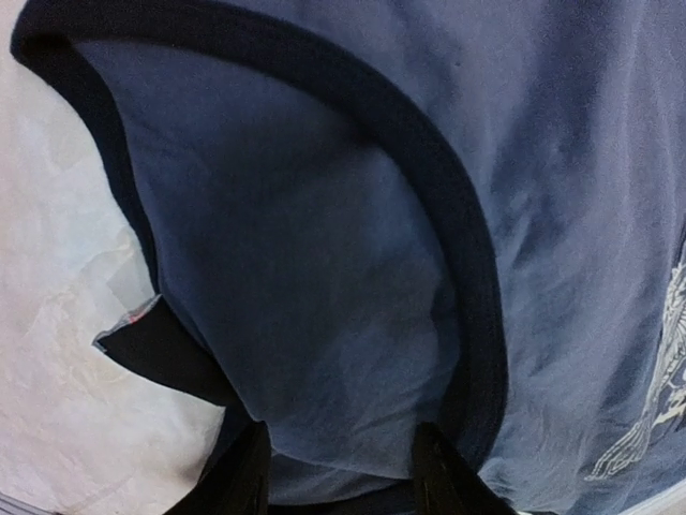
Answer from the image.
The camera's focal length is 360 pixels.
Q: depth from camera for point <328, 194>
In cm, please.
A: 10.1 cm
Q: Estimate how far from the lens point <374, 184> is. In cm, please.
A: 10.1 cm
Q: Distance between point <374, 184> and point <296, 372> please
In cm, please.
A: 6.4 cm
Q: Estimate depth: point <223, 502>. In cm, please.
A: 5.6 cm
Q: Measure the straight-line distance from point <532, 127> to point <485, 437>. In cm, please.
A: 11.0 cm
Q: Work out how far point <527, 423> is from the camera's viewpoint. In cm, please.
A: 12.6 cm
Q: distance camera point <532, 127>
In cm, please.
A: 9.5 cm
